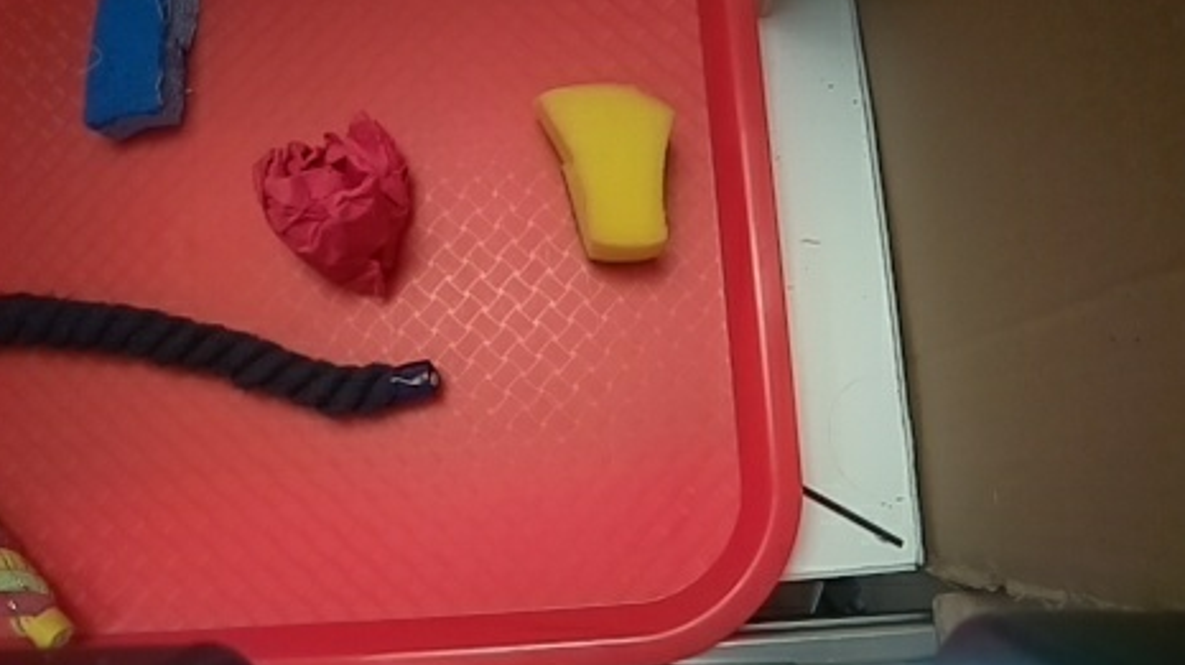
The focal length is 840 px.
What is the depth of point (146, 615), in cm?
29.9
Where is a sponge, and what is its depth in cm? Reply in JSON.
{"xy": [610, 169], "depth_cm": 29.3}
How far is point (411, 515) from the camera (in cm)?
30.1
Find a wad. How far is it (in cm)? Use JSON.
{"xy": [340, 200], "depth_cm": 28.4}
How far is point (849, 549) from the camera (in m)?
0.302
